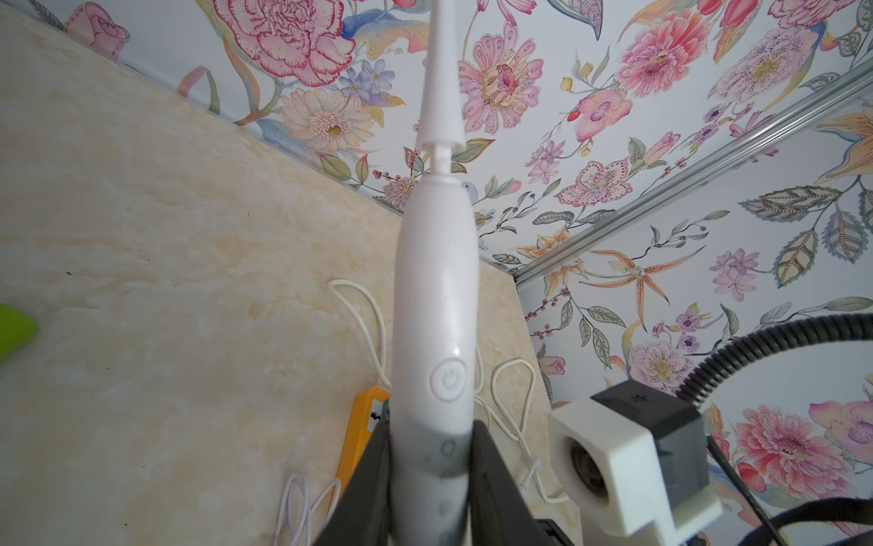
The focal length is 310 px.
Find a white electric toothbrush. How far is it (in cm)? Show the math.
Position in the image: (432, 408)
Endpoints: (395, 272), (478, 274)
Apparent size = √((478 - 395)² + (274 - 272)²) = 83 px
True size ≈ 1.9 cm
Distance from the camera = focal length · true size / apparent size = 310 · 1.9 / 83 = 7.1 cm
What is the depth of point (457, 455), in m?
0.070
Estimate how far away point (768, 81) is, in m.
0.538
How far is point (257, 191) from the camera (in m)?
0.424
